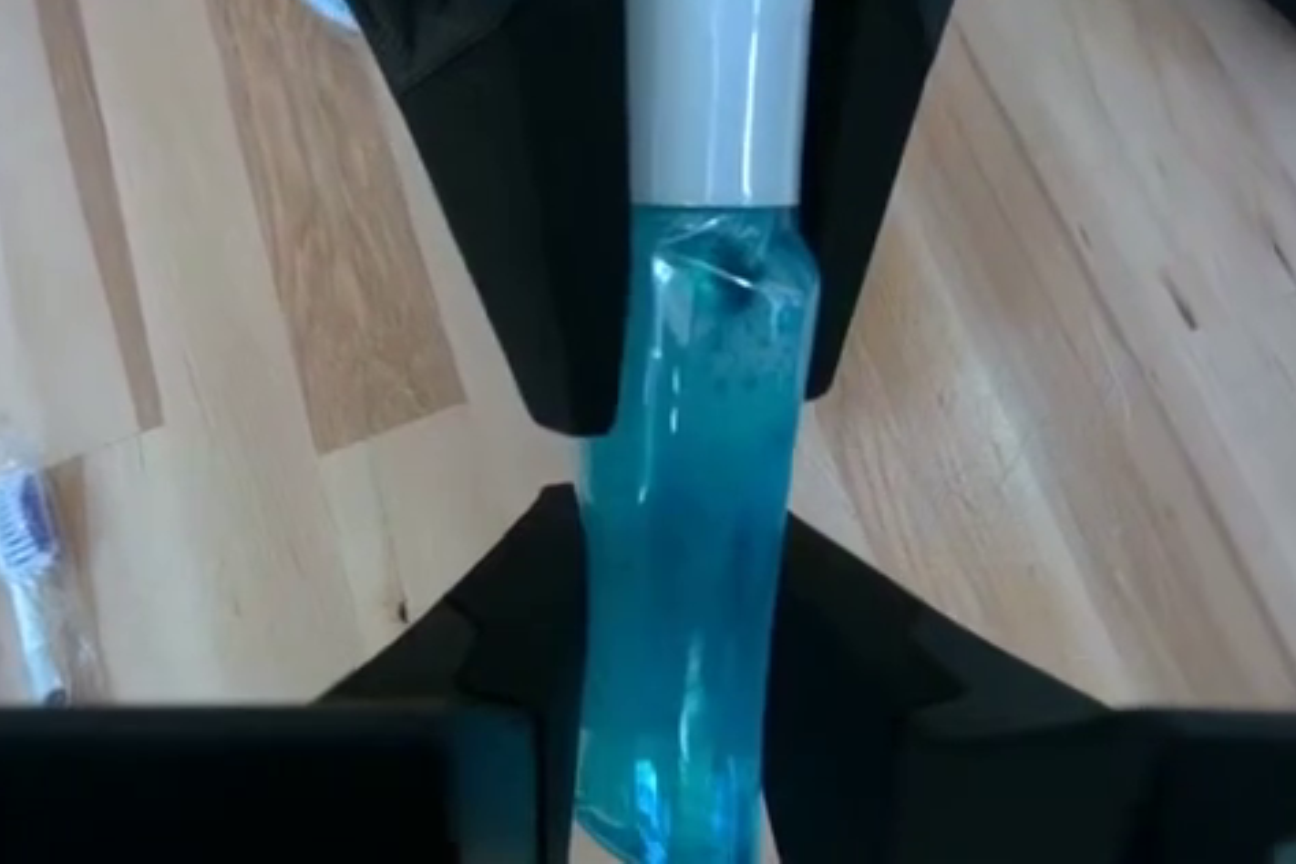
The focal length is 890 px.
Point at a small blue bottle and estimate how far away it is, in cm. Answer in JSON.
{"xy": [687, 471], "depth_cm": 7.9}
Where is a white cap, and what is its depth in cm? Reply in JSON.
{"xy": [717, 17], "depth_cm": 7.2}
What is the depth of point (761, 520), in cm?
8.0
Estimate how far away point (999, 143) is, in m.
0.23
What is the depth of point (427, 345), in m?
0.25
